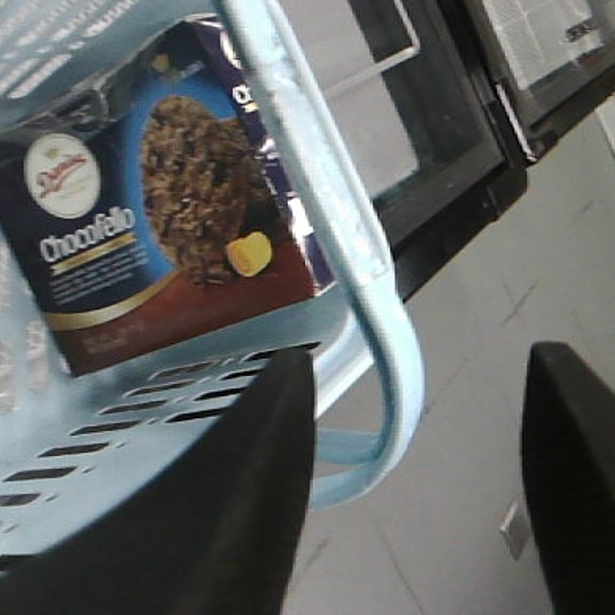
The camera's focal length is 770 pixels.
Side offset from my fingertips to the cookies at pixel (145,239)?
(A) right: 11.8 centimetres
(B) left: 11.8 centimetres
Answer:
(B)
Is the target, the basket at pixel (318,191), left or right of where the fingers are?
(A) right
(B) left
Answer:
(B)
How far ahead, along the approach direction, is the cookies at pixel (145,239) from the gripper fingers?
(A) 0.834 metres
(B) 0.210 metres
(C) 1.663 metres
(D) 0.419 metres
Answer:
(B)
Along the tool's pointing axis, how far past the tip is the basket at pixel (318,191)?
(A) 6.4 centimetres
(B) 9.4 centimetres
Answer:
(A)
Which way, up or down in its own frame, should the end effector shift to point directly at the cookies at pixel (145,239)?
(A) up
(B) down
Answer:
(B)
